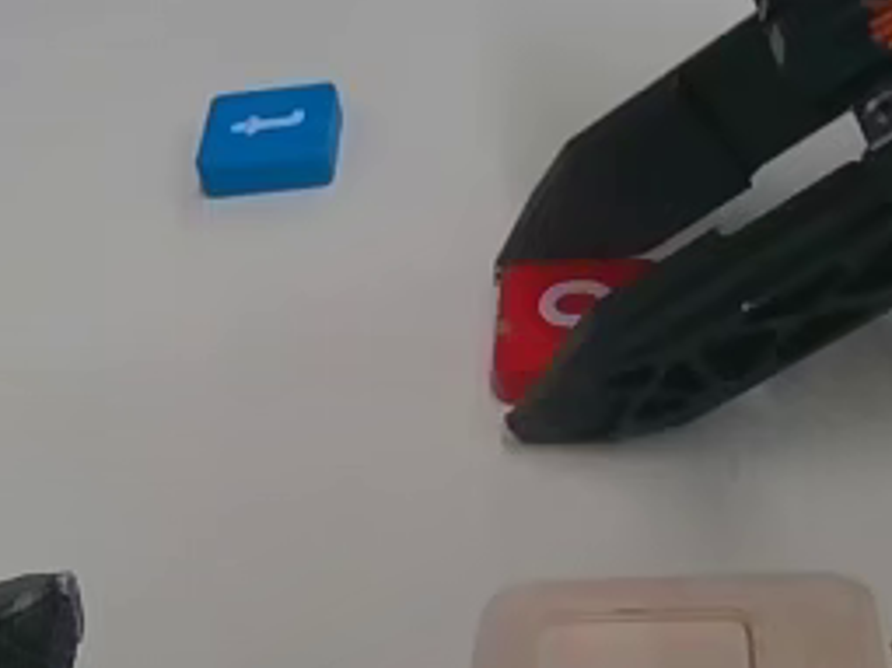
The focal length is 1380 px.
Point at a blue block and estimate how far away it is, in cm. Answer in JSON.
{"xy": [267, 141], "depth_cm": 30.3}
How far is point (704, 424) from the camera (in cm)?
23.2
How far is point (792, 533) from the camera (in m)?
0.21
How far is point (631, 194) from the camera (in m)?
0.25
